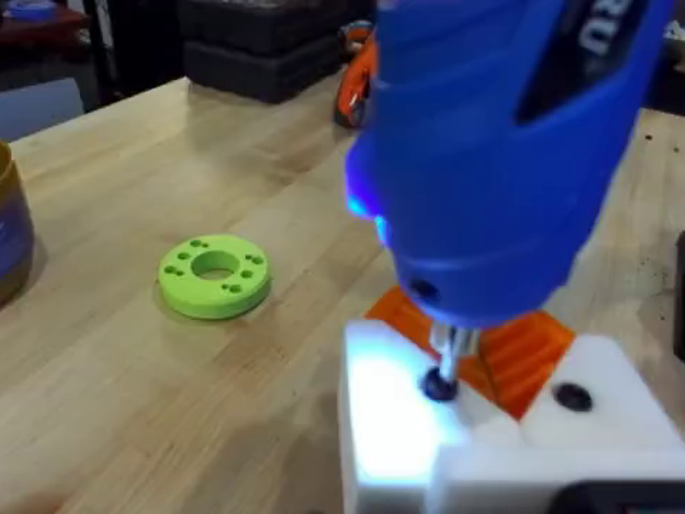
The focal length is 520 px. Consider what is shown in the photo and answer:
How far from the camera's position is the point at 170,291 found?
1.268 feet

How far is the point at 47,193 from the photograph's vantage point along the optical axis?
513mm

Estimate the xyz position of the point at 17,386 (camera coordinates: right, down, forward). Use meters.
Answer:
(-0.212, 0.084, 0.330)

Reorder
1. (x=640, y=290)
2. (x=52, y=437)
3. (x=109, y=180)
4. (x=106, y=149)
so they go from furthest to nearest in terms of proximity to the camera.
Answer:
(x=106, y=149), (x=109, y=180), (x=640, y=290), (x=52, y=437)

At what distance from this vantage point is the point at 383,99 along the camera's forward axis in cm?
10.7

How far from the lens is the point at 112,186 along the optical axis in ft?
1.757

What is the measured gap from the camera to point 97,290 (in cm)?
40.8

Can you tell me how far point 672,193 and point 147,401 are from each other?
0.611 m

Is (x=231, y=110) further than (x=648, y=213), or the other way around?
(x=231, y=110)

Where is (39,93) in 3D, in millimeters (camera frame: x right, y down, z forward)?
(-838, -451, 1407)

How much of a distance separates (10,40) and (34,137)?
911mm

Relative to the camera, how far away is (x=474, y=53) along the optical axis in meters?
0.096

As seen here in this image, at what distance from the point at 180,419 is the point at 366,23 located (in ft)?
2.757

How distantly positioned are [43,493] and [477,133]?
301mm

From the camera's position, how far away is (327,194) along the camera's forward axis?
0.556 meters

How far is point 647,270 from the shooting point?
0.494 meters

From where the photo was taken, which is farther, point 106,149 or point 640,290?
point 106,149
